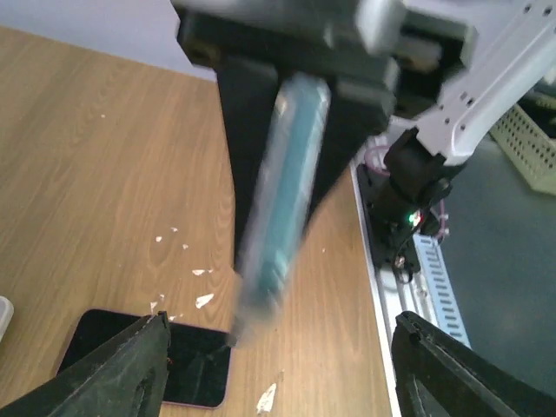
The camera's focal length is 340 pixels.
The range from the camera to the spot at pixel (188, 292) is 36.9 cm.
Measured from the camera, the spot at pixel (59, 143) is 43.8 cm away.
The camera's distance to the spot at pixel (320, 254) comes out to 45.0 cm.
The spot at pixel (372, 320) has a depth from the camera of 41.3 cm.
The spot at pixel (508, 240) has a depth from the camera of 58.0 cm.
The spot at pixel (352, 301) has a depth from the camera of 42.1 cm.
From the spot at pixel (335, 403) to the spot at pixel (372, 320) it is 11.0 cm.
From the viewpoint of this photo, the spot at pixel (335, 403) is 34.2 cm away.
